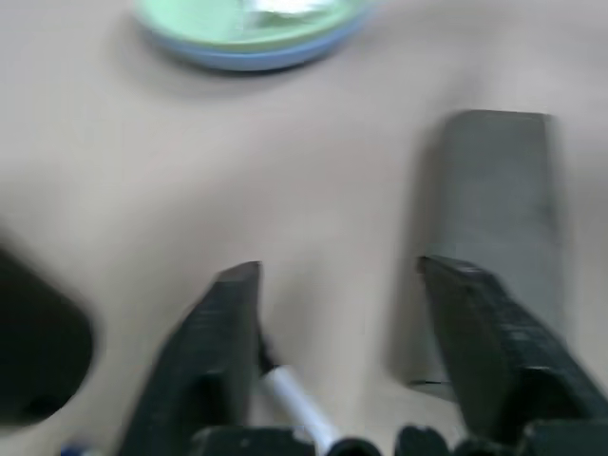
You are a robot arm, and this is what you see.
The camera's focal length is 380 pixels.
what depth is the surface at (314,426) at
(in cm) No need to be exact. around 16 centimetres
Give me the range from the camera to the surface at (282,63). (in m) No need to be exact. around 0.26 metres
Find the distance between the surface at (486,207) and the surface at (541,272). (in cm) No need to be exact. around 4 centimetres
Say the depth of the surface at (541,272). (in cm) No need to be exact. around 16 centimetres
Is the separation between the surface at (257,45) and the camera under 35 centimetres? yes
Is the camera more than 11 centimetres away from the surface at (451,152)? yes
